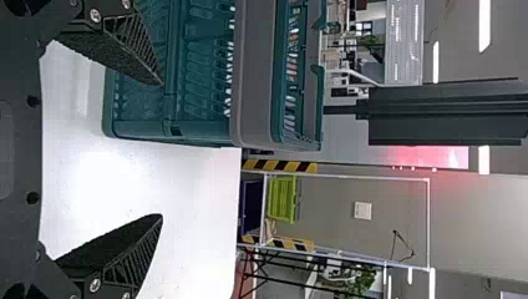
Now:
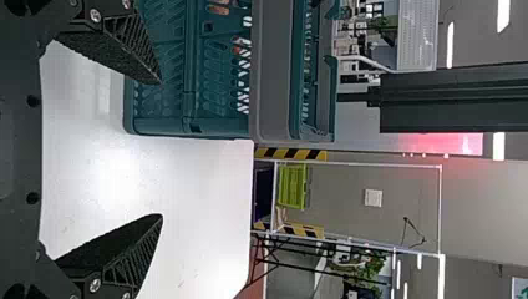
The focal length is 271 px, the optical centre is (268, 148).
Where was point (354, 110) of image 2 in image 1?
[343, 122]
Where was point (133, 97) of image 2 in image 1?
[113, 100]
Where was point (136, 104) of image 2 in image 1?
[116, 106]
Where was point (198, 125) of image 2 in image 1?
[179, 128]
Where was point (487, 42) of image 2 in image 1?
[471, 61]
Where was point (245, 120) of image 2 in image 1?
[227, 123]
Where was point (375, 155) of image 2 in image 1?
[364, 167]
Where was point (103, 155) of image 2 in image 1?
[79, 158]
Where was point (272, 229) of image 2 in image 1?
[261, 243]
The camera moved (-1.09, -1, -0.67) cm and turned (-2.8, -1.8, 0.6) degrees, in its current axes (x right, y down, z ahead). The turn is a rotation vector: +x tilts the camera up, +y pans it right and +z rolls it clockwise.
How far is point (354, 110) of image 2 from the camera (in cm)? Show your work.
Same point in image 1: (343, 122)
Lens distortion: small
With the camera's turn undone = (343, 122) rotated by (2.8, 1.8, -0.6) degrees = (352, 107)
Parallax in y = 107 − 110 = -3 px, too small to triangulate
Depth by eye ≈ 213.7 cm
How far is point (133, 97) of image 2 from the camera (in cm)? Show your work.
Same point in image 1: (113, 100)
Lens distortion: small
With the camera's turn undone = (113, 100) rotated by (2.8, 1.8, -0.6) degrees = (122, 89)
Parallax in x = 122 − 133 = -11 px
Pixels from centre = 122 − 268 = -146 px
Depth = (focal length × move right − pixels from centre × move ahead) ÷ parallax = (271 × (-1.09) − (-146) × (-0.67)) ÷ (-11) = (-295.39 − 97.82) ÷ (-11) = -393.21 ÷ (-11) = 35.7 cm
